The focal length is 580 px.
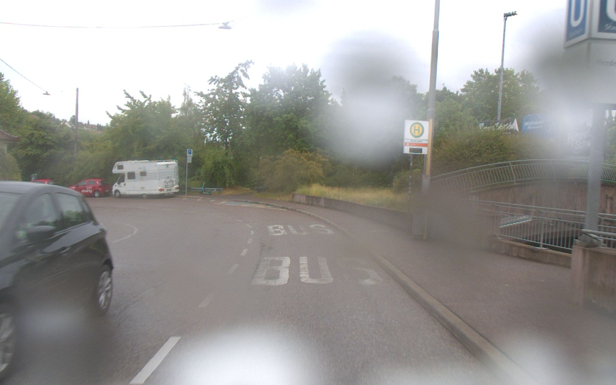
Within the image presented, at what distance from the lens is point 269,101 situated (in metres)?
50.0

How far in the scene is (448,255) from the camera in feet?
41.9

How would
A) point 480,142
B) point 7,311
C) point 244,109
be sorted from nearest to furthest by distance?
point 7,311 → point 480,142 → point 244,109

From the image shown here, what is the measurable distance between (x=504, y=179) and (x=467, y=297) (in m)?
13.6

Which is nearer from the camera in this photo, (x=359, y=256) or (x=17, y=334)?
(x=17, y=334)

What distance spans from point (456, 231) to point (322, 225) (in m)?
7.35

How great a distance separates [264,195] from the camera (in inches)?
1710

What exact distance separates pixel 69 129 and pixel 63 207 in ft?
179

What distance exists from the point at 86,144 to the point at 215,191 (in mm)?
18777

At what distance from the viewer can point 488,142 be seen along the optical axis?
20.4 meters

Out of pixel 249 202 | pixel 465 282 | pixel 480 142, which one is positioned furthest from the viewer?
pixel 249 202

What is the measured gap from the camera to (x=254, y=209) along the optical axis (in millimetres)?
33352

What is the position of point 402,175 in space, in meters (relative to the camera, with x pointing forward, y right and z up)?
(47.48, 7.73, 1.32)

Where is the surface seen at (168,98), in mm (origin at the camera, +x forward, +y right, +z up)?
(56920, -13643, 8761)

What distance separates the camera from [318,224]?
923 inches

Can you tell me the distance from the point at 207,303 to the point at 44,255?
2795 mm

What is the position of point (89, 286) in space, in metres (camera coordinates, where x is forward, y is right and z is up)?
(6.61, -2.48, -1.01)

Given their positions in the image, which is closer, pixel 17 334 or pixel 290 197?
pixel 17 334

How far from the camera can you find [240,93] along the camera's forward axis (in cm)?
5431

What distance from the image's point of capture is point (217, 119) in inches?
2096

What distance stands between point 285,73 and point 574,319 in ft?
135

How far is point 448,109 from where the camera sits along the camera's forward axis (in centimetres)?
3849

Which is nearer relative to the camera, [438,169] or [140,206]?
[438,169]
